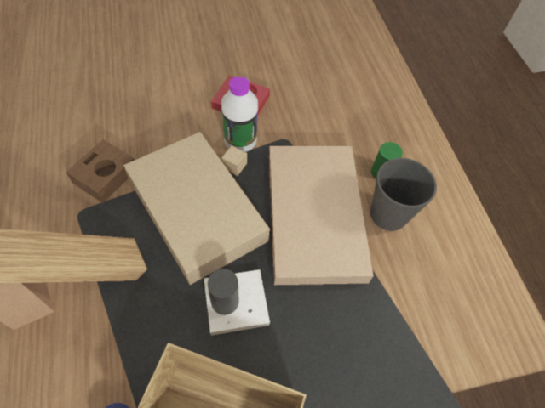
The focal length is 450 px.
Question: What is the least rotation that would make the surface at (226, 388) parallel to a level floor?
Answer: approx. 0°

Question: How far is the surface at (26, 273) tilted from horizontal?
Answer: approx. 90°

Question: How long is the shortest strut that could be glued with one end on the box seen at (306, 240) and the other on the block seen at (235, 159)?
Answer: approx. 4 cm

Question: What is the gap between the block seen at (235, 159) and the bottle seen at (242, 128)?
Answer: approx. 1 cm

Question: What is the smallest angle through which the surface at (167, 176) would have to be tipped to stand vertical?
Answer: approx. 90°

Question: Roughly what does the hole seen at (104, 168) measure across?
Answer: approx. 3 cm

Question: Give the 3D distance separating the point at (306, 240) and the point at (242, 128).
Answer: approx. 22 cm

